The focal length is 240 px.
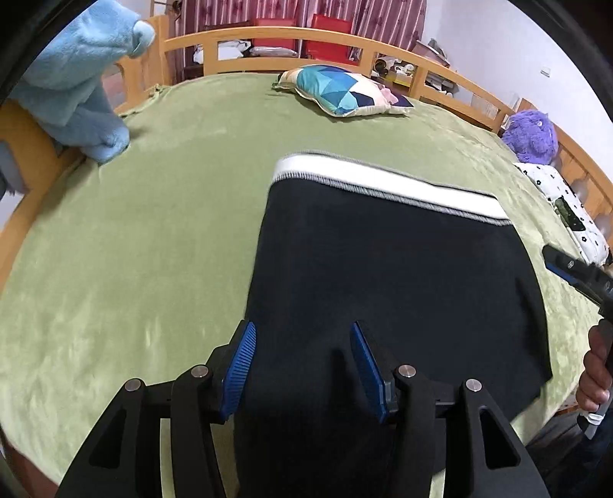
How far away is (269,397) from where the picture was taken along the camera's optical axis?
0.386 feet

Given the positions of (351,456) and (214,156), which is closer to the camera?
(351,456)

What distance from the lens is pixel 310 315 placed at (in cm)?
14.5

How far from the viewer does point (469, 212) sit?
206mm

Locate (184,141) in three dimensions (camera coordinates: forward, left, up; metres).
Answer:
(0.371, 0.234, 0.246)

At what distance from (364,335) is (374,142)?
46.3 centimetres

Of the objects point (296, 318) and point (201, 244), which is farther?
point (201, 244)

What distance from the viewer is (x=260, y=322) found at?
144mm

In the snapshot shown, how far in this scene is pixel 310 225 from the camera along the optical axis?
179 millimetres

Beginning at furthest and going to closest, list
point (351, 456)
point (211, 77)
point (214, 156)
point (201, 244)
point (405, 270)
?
point (211, 77) > point (214, 156) > point (201, 244) > point (405, 270) > point (351, 456)

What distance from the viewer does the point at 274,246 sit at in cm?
17.2

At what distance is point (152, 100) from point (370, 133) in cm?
76.8

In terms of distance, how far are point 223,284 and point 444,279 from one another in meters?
0.192

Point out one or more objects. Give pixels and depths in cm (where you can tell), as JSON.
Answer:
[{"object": "green blanket", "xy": [133, 236], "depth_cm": 22.9}, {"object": "white waistband", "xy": [383, 179]}, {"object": "purple plush toy", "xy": [532, 133]}, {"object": "patchwork pillow", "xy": [340, 90], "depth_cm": 46.1}, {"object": "light blue towel", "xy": [82, 82]}, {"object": "black pants", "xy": [391, 276], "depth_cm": 16.4}]

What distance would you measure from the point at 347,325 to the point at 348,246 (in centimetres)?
6.0

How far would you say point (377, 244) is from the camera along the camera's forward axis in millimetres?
176

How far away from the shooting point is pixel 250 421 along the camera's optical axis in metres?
0.110

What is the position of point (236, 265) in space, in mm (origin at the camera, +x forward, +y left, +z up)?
(222, 65, 1)
